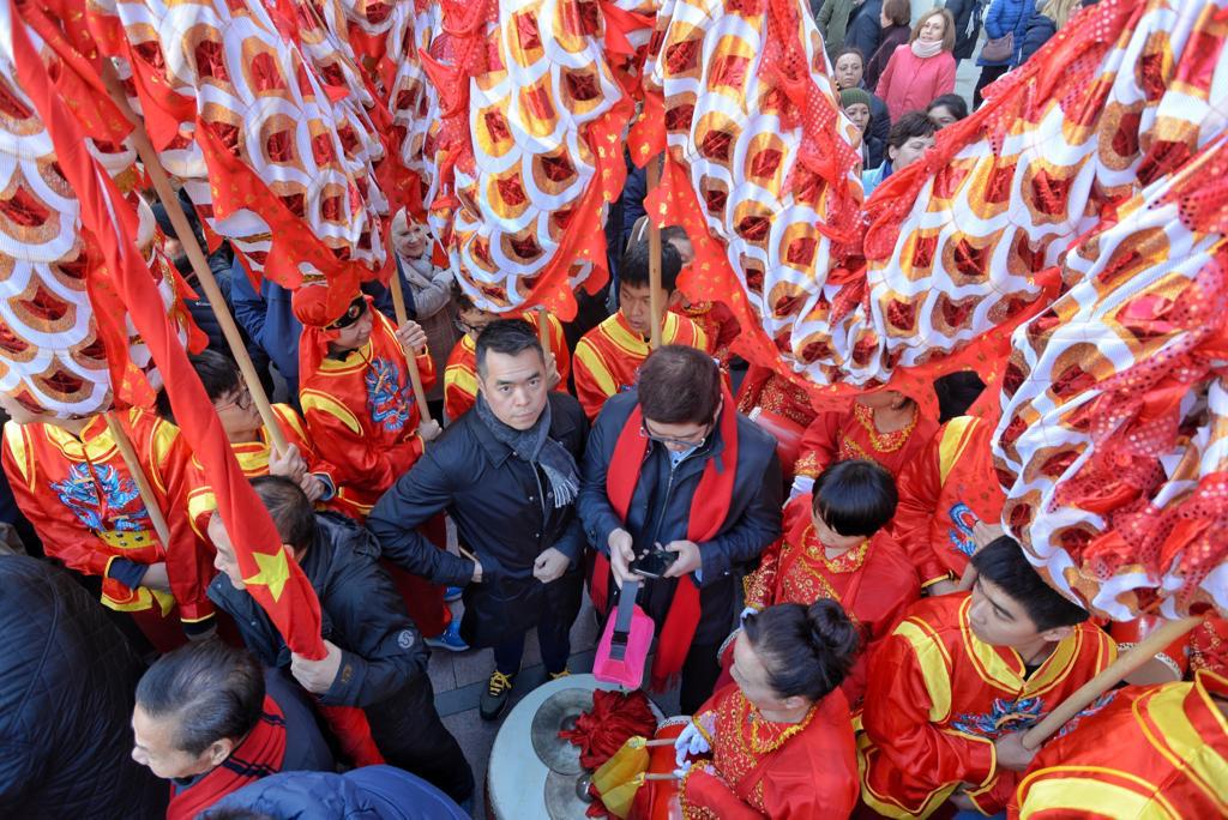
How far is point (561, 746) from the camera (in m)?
2.529
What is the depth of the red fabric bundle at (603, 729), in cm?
239.8
